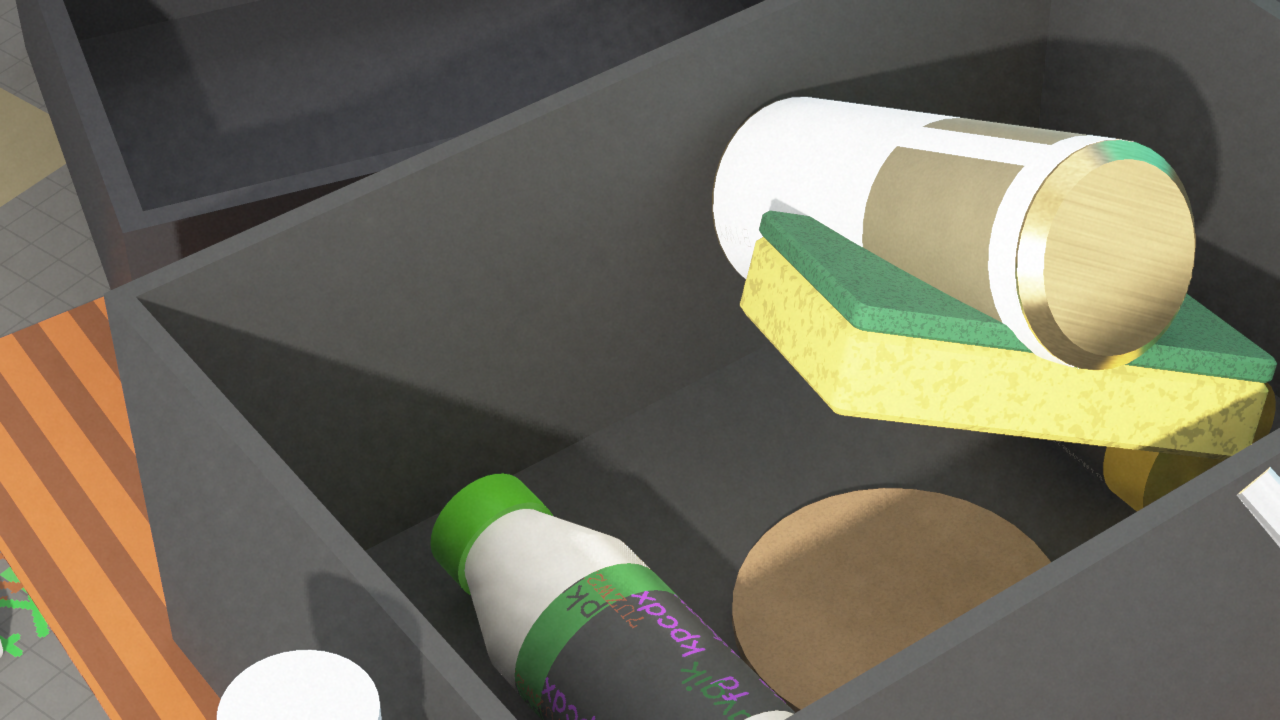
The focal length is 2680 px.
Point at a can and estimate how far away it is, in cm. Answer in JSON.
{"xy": [978, 216], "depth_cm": 61.1}
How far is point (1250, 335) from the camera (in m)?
0.758
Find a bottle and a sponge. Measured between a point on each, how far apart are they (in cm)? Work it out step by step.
Bottle: at (586, 617), depth: about 64.3 cm
Sponge: at (979, 363), depth: about 61.2 cm
Gap across the image: about 10.9 cm
Depth gap = 64.3 - 61.2 = 3.1 cm
Total distance = sqrt(gap across the image^2 + depth gap^2) = sqrt(10.9^2 + 3.1^2) = 11.3 cm
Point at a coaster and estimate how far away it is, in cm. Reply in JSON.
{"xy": [867, 583], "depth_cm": 70.3}
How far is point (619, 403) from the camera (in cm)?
75.2
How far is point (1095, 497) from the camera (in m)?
0.731
